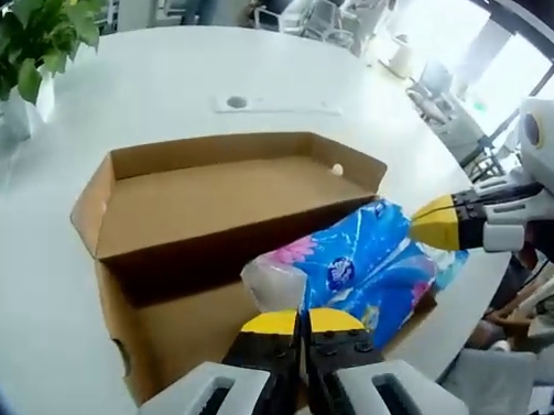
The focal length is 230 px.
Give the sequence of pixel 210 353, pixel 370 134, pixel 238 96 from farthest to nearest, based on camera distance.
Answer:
pixel 370 134 → pixel 238 96 → pixel 210 353

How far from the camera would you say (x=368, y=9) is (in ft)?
7.484

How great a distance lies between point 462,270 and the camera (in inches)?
13.71

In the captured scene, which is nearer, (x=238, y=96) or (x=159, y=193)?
(x=159, y=193)

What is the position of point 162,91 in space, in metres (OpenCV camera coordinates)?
(-0.240, -0.230, 0.390)

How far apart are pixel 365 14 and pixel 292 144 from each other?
362.6cm

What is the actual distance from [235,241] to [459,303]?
0.410 m

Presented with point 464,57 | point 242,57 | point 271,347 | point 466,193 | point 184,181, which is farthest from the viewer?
point 464,57

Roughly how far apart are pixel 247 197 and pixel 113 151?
0.605 ft

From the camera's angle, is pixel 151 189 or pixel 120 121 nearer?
pixel 151 189

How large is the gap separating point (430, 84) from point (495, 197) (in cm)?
285.1

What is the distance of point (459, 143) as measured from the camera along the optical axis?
1811 millimetres

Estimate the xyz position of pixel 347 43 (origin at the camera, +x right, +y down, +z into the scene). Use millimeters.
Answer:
(904, -2277, 2522)

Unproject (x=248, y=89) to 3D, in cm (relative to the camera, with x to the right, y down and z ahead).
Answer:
(-6.8, -25.7, 46.2)

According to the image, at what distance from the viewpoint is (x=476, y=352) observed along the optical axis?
224mm

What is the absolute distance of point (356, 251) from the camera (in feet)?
0.416

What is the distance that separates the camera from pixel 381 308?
125 millimetres

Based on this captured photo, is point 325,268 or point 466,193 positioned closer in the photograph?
point 325,268

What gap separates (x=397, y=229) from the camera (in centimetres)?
15.5

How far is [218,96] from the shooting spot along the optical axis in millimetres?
423

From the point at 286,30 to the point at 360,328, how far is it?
2763 mm

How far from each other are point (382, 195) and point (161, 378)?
43.0cm

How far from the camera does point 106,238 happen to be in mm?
156
